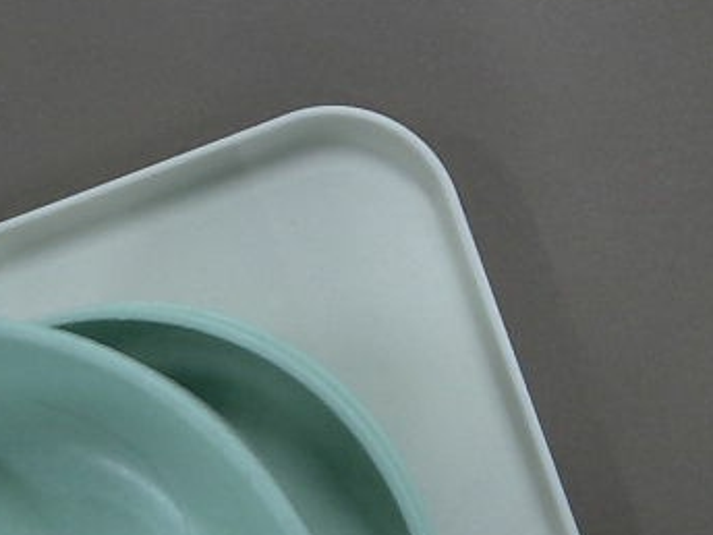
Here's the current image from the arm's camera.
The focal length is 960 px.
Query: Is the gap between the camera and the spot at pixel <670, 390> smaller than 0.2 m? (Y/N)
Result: N
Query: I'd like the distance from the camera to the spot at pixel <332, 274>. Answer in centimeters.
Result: 26.4 cm
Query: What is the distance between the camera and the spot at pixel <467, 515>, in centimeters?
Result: 26.4 cm
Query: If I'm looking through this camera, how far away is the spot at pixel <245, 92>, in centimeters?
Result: 26.7 cm
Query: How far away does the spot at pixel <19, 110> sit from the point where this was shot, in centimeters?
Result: 27.3 cm
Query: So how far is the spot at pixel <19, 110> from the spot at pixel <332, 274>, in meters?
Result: 0.104 m
